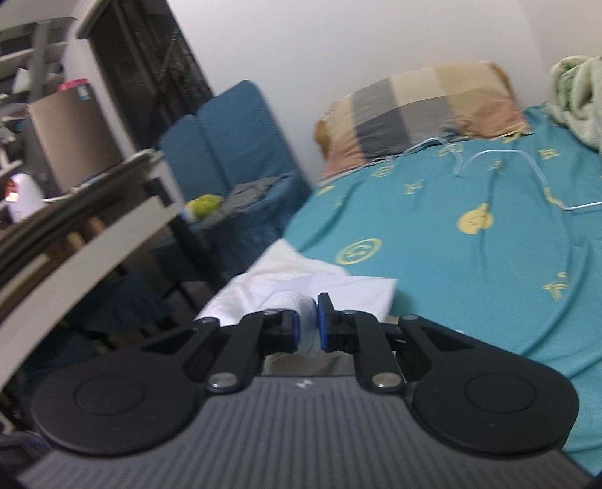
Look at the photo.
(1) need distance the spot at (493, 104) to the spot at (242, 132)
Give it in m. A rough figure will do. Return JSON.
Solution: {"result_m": 1.11}
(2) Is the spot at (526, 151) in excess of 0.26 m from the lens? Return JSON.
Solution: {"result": true}
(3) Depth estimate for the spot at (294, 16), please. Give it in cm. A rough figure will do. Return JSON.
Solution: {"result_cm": 98}
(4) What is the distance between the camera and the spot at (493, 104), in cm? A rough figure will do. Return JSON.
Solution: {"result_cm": 66}
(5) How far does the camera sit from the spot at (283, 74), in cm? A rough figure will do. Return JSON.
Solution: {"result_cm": 115}
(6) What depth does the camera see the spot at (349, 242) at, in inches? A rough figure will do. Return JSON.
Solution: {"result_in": 20}
